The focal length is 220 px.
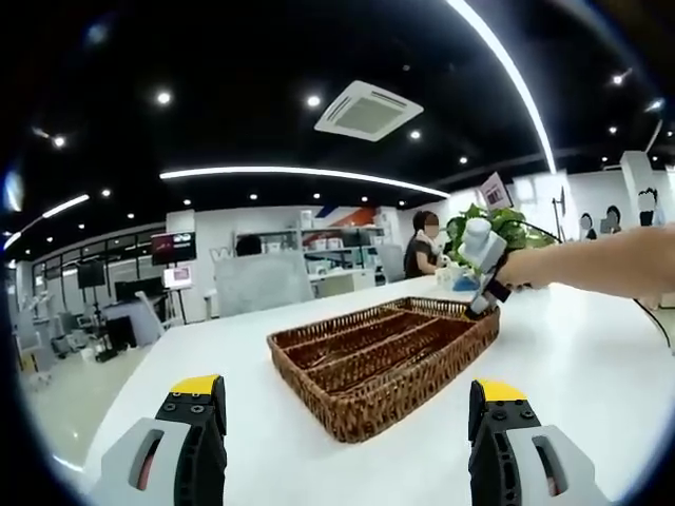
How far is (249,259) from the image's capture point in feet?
3.207

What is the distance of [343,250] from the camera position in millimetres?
4452

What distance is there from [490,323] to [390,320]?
182 mm

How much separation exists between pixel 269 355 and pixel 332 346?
149 mm

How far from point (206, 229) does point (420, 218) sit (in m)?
4.133

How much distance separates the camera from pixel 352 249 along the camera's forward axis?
4382mm

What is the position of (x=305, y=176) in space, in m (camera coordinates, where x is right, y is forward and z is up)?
(-0.834, 3.947, 1.861)

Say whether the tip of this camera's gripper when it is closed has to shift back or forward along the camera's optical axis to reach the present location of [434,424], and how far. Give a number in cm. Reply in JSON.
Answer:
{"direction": "forward", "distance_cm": 4.1}

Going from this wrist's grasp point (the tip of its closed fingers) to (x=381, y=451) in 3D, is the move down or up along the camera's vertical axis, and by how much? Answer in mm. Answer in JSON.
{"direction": "down", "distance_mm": 101}

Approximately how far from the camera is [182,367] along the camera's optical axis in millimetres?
317

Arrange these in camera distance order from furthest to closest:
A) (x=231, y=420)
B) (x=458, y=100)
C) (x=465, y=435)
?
1. (x=458, y=100)
2. (x=231, y=420)
3. (x=465, y=435)

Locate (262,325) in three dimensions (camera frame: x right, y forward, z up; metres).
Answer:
(-0.264, 0.631, -0.159)

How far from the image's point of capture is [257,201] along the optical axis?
175.65 inches

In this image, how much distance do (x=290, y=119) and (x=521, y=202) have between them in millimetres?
4490

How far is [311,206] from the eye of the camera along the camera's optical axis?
17.166ft

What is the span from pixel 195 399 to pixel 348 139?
339.5 cm

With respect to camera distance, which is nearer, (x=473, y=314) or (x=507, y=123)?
(x=473, y=314)

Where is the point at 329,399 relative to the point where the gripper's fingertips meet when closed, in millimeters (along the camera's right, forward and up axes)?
(-13, 39, -54)

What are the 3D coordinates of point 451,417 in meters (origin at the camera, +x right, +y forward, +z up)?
(0.101, 0.167, -0.141)

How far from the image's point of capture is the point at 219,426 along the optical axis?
2.63 inches

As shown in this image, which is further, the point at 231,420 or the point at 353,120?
the point at 353,120

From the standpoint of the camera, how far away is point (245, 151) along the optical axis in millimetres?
2619

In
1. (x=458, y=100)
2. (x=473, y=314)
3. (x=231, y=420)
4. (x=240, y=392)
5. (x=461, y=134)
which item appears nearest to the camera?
(x=231, y=420)

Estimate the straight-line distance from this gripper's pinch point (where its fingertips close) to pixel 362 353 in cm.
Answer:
14.9

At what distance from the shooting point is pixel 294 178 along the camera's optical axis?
156.01 inches

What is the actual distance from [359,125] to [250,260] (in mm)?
2299
